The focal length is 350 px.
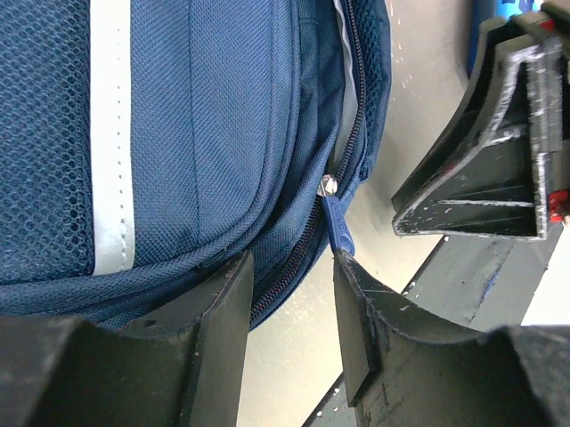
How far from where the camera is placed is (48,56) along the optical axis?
0.271ft

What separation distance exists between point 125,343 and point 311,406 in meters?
0.19

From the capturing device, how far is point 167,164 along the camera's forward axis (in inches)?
3.75

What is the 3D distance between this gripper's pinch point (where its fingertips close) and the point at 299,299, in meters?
0.07

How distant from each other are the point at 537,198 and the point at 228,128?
0.15m

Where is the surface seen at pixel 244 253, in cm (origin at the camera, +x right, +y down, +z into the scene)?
(-1.7, 1.6, 13.5)

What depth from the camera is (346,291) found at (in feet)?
0.35

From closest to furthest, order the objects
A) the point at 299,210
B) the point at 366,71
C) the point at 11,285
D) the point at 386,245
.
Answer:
1. the point at 11,285
2. the point at 299,210
3. the point at 366,71
4. the point at 386,245

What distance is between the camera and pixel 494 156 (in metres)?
0.17

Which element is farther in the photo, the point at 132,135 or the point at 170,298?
the point at 170,298

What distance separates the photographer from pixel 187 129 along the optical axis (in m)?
0.10

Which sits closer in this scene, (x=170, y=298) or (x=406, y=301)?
(x=406, y=301)

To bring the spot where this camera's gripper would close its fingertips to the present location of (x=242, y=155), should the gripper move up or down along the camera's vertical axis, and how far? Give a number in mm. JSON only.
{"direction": "up", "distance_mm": 38}

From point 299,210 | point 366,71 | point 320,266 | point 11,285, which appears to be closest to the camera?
point 11,285

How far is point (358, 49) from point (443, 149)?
3.06 inches

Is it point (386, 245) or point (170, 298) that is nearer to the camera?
point (170, 298)

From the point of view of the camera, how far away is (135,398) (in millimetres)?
49

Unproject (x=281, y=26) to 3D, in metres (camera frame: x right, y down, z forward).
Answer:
(-0.003, -0.085, 0.157)

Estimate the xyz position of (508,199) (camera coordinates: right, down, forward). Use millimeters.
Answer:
(114, -7, 179)

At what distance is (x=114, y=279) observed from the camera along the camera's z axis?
87 mm

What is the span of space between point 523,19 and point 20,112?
0.20 meters

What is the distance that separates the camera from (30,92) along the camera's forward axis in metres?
0.08

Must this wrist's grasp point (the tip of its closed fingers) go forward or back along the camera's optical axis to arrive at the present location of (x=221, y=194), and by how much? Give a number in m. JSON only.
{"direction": "back", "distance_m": 0.042}

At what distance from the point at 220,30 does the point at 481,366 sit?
0.11 m

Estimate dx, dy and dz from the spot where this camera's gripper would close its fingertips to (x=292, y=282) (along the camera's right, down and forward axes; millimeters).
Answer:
(0, 11, 5)

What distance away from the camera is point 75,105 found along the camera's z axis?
0.277ft

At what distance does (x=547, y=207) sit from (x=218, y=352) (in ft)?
0.57
